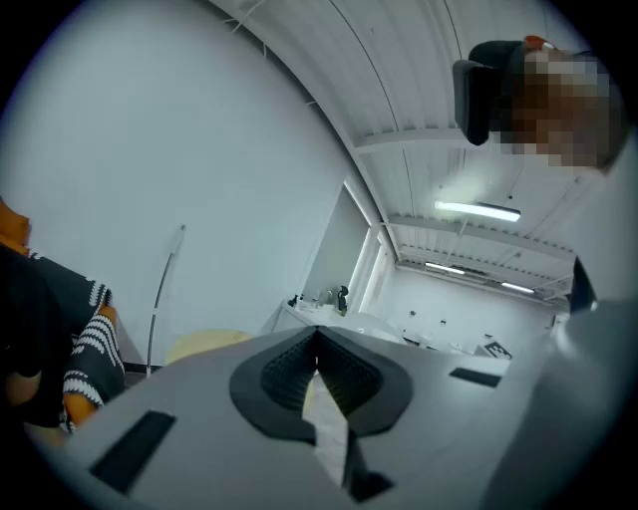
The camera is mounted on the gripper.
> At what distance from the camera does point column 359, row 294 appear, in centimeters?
Maybe 325.0 cm.
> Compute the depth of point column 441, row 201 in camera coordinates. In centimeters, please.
Maybe 160.8 cm.
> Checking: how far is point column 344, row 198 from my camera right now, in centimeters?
Its depth is about 214.0 cm.
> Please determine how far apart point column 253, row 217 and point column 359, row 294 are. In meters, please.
About 2.848 m apart.
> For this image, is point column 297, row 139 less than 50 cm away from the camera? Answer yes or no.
no
